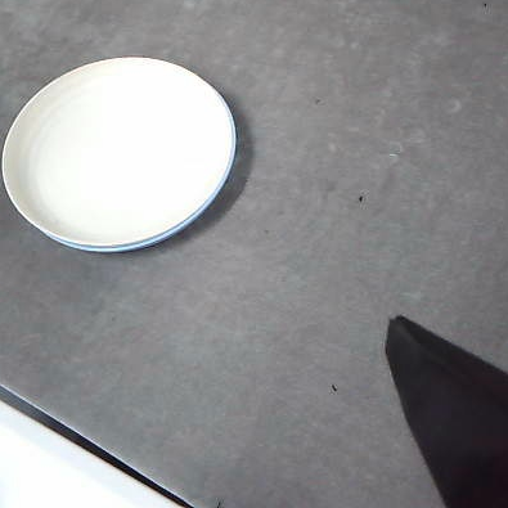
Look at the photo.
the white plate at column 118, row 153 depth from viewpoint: 52.7 cm
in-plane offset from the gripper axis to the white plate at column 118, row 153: 5.0 cm to the left, 8.1 cm down
